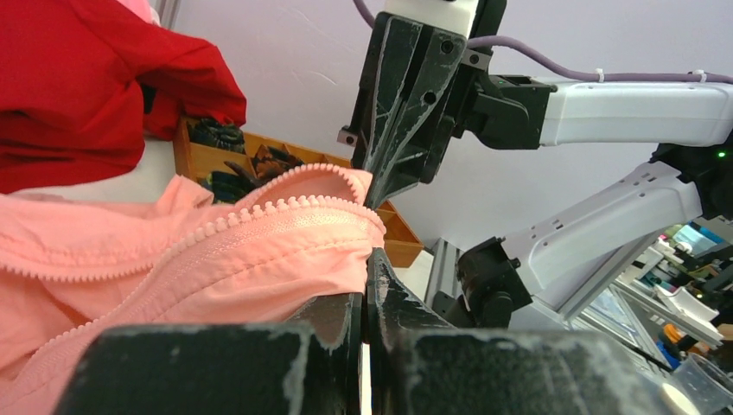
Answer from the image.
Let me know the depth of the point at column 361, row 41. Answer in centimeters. It's about 70.0cm away.
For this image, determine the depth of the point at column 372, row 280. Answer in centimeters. 10.7cm from the camera.
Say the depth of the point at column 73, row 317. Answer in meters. Somewhere near 0.212m.
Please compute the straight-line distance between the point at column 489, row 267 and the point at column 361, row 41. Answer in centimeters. Straight line: 49.4cm.
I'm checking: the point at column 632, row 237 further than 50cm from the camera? No.
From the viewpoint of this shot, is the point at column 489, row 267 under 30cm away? No.
